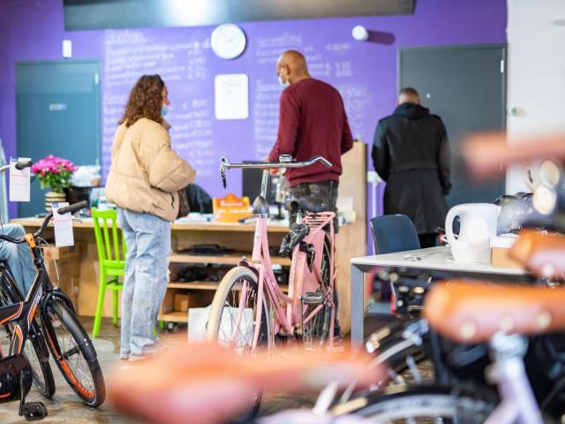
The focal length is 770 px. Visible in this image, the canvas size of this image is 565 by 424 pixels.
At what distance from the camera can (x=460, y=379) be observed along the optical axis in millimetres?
1359

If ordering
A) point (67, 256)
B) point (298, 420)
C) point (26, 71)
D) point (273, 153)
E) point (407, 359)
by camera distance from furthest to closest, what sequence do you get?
1. point (26, 71)
2. point (67, 256)
3. point (273, 153)
4. point (407, 359)
5. point (298, 420)

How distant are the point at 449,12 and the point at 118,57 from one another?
10.6 feet

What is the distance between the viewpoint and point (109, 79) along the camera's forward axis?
7.69m

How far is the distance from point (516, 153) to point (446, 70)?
565 cm

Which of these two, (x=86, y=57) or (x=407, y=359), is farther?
(x=86, y=57)

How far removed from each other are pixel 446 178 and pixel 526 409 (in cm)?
411

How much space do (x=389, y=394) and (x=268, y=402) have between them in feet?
7.58

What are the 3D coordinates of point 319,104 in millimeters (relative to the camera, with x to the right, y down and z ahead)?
(201, -588, 4237)

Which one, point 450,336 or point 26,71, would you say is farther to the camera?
point 26,71

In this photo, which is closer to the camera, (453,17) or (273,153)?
(273,153)

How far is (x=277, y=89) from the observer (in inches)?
284

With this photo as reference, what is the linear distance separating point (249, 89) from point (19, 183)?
13.4 feet

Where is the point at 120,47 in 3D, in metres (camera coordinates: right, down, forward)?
(-1.61, -1.64, 7.66)

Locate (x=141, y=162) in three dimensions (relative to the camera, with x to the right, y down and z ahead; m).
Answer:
(-0.72, -0.25, 3.93)

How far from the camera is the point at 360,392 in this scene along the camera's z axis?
1235 mm

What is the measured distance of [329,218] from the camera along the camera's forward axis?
397 cm

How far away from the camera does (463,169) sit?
4.24ft

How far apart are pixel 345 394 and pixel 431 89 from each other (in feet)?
19.1

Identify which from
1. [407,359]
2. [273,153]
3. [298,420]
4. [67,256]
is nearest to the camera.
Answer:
[298,420]

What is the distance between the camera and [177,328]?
16.5ft

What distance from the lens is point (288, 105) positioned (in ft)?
13.8

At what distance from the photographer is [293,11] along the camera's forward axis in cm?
715
